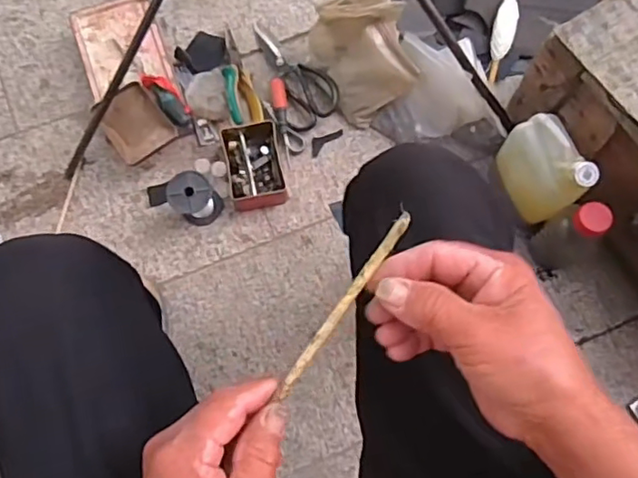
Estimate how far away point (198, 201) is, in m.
0.780
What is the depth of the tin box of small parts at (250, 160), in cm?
84.4
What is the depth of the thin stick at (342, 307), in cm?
31.1
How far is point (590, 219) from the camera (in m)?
0.687
